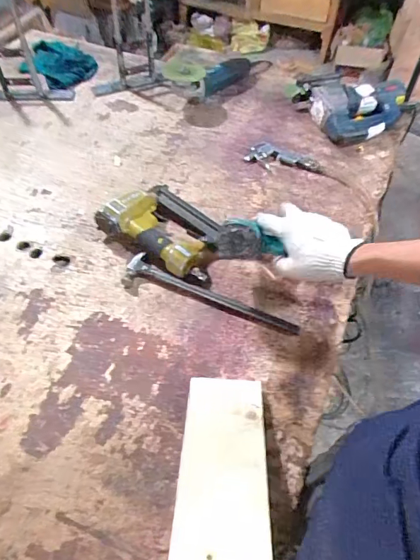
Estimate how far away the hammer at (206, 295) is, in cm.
70.0
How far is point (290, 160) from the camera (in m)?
0.910
